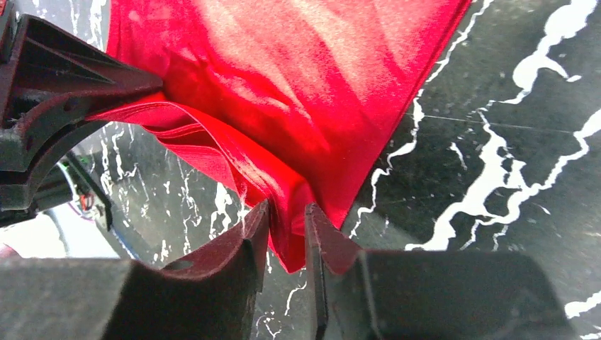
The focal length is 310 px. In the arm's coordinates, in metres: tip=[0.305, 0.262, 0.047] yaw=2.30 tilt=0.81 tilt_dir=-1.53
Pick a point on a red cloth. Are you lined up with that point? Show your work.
Red cloth: pixel (293, 74)
Spot straight below the gripper: (289, 206)
Offset right in the picture ~ -0.018 m
Offset up in the picture ~ 0.060 m
Picture right, in the arm's axes = (cos(yaw), sin(yaw)) = (cos(2.30), sin(2.30)) = (-0.666, 0.746)
Picture up, in the arm's axes = (-sin(yaw), cos(yaw)) = (-0.746, -0.666)
Move = offset right * picture right + offset up * picture up = -0.018 * (-0.666, 0.746) + 0.060 * (-0.746, -0.666) = (-0.033, -0.053) m
Goal = tip + move = (0.305, 0.262) + (-0.033, -0.053) = (0.272, 0.209) m
Distance to move = sqrt((-0.033)**2 + (-0.053)**2) = 0.062 m
Lined up (within 0.02 m)? 0.062 >= 0.02, so no
